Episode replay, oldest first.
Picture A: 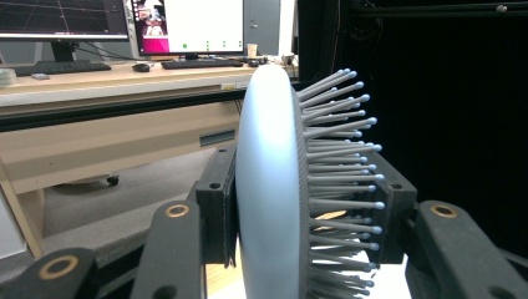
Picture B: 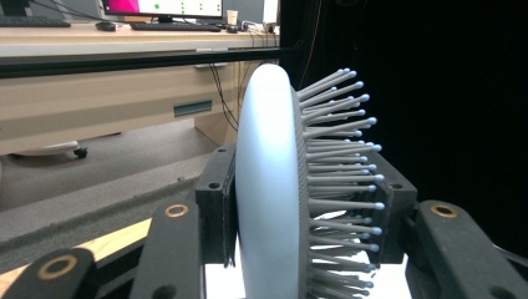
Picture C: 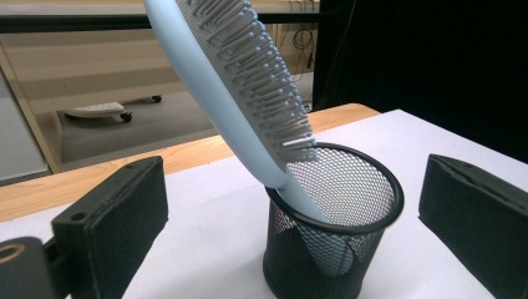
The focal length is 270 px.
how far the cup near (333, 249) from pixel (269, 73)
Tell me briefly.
Approximately 0.11 metres.
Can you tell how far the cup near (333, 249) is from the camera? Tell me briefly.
About 0.16 metres.
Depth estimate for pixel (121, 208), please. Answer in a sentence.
That's 0.07 metres.
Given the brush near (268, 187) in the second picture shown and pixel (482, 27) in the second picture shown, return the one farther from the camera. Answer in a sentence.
I'd go with pixel (482, 27) in the second picture shown.
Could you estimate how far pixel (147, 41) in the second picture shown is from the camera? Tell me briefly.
1.13 metres, roughly.
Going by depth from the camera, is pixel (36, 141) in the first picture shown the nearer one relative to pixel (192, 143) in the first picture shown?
yes
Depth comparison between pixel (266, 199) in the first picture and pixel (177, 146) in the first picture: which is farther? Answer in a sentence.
Pixel (177, 146) in the first picture sits farther back.
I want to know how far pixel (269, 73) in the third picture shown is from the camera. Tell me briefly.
Looks like 0.12 metres.
